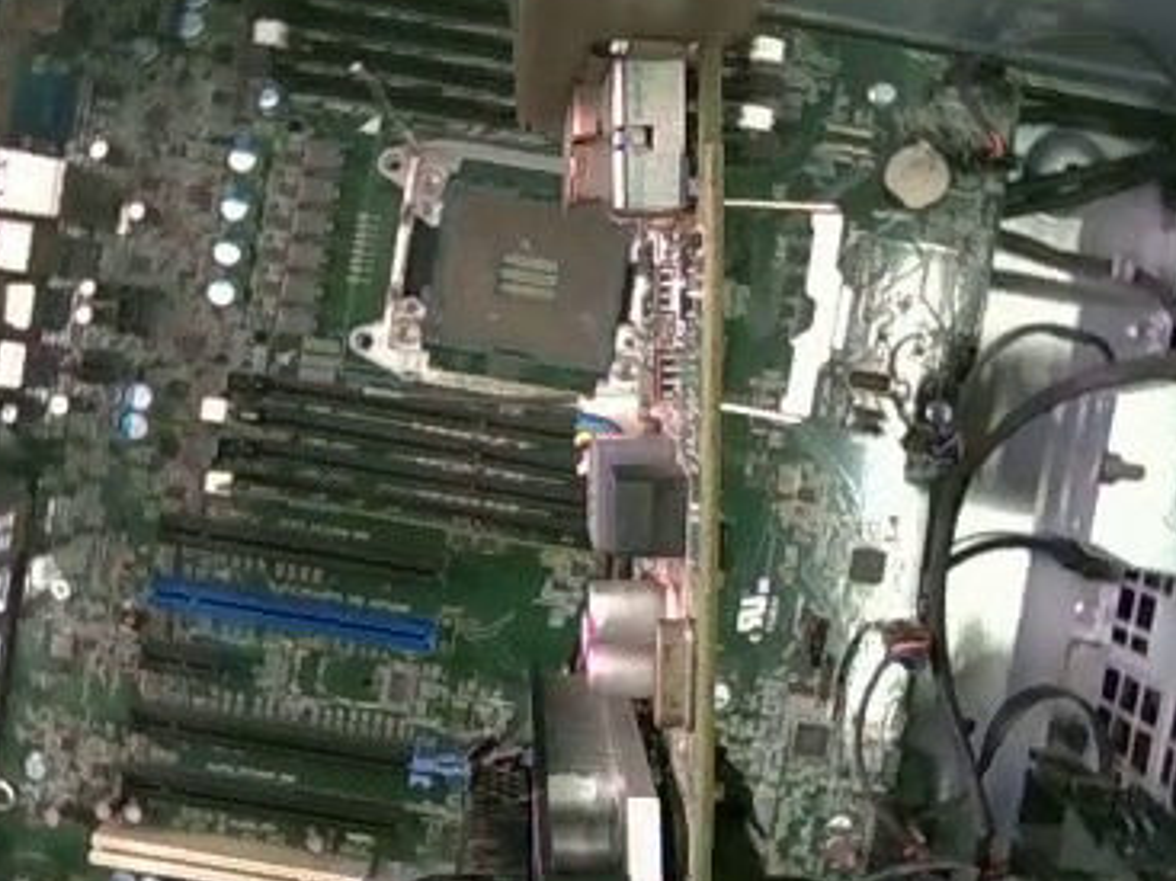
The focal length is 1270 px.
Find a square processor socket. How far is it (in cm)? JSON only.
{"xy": [527, 277], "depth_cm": 39.2}
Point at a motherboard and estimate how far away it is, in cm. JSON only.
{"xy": [312, 366], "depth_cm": 39.5}
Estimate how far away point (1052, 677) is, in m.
0.41
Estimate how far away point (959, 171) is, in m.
0.39
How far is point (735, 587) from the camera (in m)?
0.40
